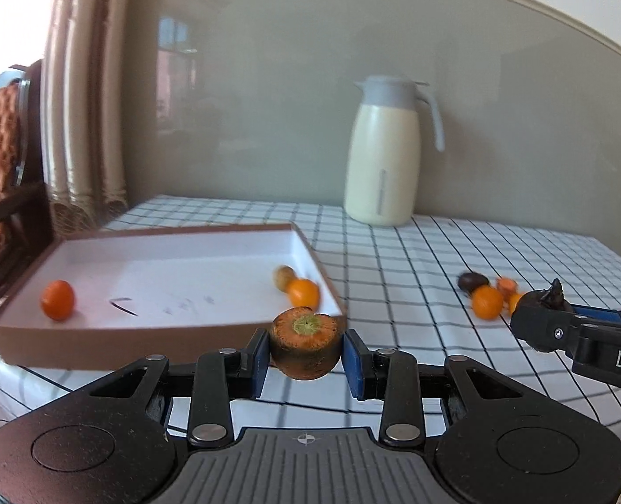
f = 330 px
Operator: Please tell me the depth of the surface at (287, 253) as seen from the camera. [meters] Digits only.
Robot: 0.438
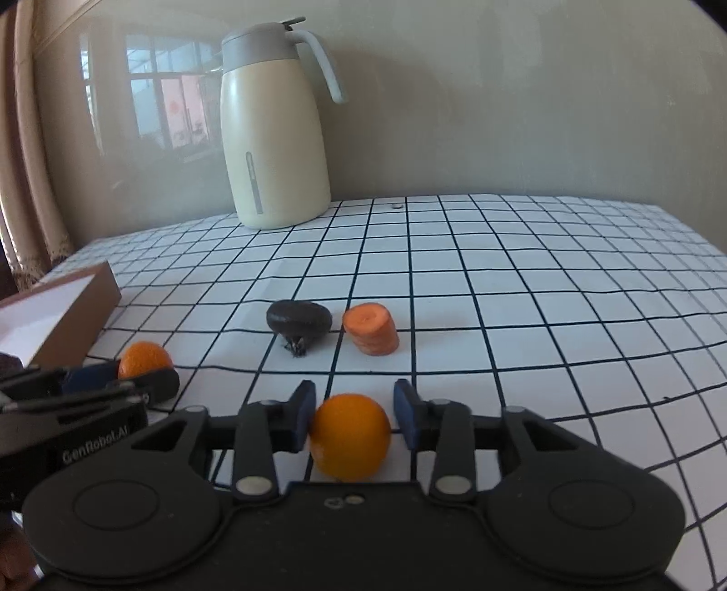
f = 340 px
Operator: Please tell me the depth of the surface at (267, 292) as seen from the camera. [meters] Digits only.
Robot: 0.279
